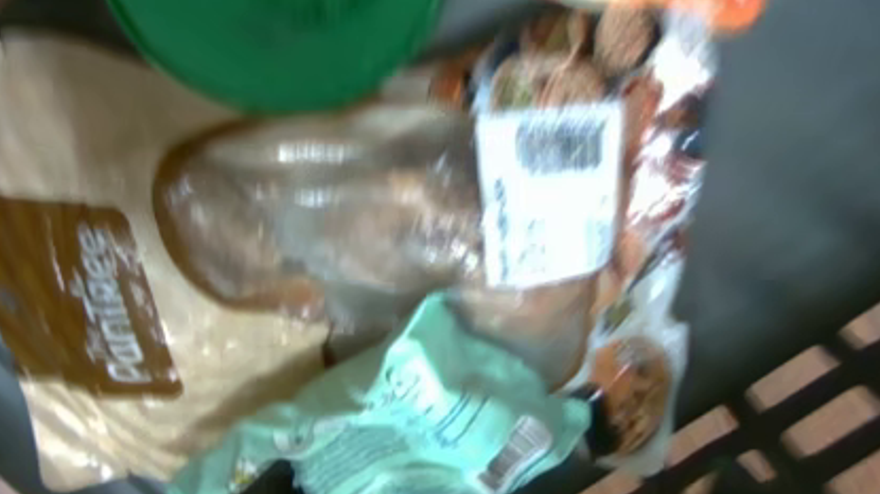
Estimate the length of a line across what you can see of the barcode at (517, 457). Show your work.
Real size ≈ 2.8 cm
Endpoints: (493, 493), (542, 422)
Apparent size = √((542 - 493)² + (493 - 422)²) = 86 px
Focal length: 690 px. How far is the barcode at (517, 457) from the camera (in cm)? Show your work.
Distance = focal length × real size / apparent size = 690 × 2.8 / 86 = 22.5 cm
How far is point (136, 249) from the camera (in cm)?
20.1
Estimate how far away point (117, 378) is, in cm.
21.4
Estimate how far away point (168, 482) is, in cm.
23.2
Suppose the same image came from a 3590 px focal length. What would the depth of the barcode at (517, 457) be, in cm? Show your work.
Distance = focal length × real size / apparent size = 3590 × 2.8 / 86 = 116.9 cm
